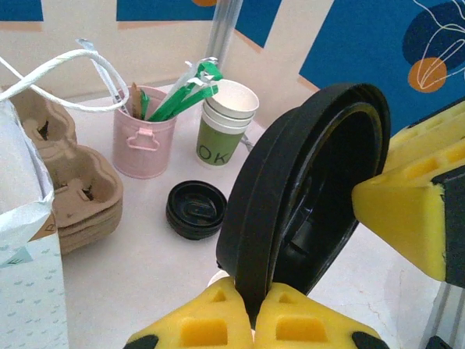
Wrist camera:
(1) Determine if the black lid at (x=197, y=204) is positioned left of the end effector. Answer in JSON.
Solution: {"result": true}
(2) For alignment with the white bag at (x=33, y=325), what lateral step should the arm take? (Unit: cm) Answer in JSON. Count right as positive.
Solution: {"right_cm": -13.7}
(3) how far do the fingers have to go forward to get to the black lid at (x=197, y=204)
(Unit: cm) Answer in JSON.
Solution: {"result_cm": 34.5}
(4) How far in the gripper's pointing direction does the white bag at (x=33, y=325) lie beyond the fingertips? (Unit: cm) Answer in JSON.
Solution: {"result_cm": 6.3}
